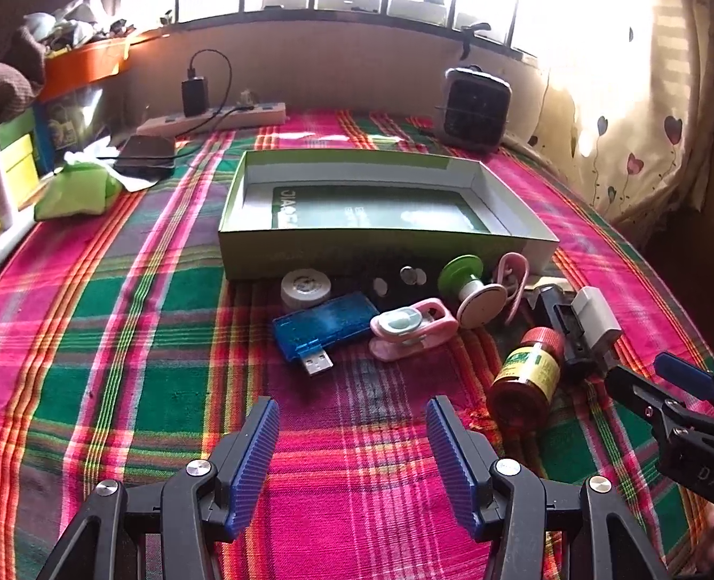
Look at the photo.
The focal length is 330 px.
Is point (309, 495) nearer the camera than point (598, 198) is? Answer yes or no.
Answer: yes
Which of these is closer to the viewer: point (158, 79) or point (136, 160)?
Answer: point (136, 160)
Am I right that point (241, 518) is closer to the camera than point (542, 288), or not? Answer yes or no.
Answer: yes
